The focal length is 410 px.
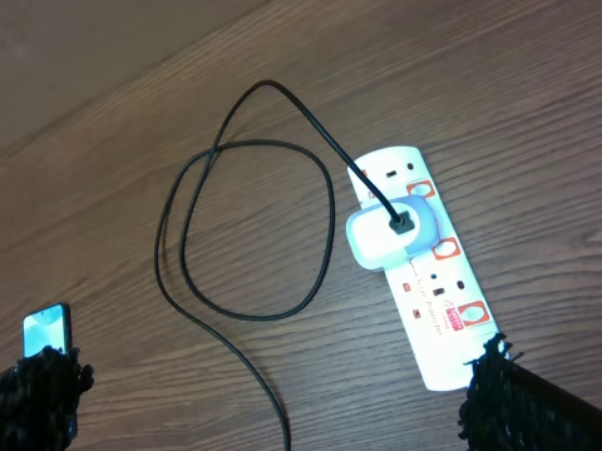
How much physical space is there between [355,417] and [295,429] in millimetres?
57

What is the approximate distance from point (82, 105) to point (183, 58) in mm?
179

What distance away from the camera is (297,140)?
1.429 feet

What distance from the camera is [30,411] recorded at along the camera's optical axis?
0.074 meters

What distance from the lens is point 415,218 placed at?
31.6 cm

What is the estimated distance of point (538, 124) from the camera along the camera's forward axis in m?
0.358

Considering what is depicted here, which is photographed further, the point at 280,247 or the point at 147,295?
the point at 147,295

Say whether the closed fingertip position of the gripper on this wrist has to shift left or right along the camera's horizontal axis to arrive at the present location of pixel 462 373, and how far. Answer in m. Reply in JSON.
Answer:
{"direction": "right", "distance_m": 0.126}

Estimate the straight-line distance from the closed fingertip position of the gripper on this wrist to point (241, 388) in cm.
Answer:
33.0

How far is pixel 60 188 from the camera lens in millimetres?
550

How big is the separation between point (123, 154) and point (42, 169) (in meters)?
0.157

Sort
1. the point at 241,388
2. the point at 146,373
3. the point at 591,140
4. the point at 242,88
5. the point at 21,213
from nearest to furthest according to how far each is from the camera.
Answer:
the point at 591,140
the point at 241,388
the point at 146,373
the point at 242,88
the point at 21,213

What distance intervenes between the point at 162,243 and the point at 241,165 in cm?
13.0

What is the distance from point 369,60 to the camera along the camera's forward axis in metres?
0.428

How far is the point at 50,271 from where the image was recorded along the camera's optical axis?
52.1cm

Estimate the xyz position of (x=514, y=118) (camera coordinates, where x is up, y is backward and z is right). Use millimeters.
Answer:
(94, -365, 186)

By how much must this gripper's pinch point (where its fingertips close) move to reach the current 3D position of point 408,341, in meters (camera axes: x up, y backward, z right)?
(-0.065, -0.259, 0.097)

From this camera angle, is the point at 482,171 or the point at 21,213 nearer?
the point at 482,171

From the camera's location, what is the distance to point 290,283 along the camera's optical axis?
40.2cm

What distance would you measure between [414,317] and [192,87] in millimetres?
379

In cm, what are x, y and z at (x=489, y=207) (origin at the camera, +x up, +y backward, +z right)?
(1.6, -35.6, 16.0)

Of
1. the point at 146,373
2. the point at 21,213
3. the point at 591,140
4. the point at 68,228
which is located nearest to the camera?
the point at 591,140

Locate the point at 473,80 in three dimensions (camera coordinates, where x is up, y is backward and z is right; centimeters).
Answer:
(13.5, -38.6, 15.9)

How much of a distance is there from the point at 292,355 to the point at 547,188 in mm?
263

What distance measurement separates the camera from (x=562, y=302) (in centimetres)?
32.3

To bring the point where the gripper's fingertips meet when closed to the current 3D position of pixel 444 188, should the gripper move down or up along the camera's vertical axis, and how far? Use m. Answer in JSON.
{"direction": "up", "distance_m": 0.068}
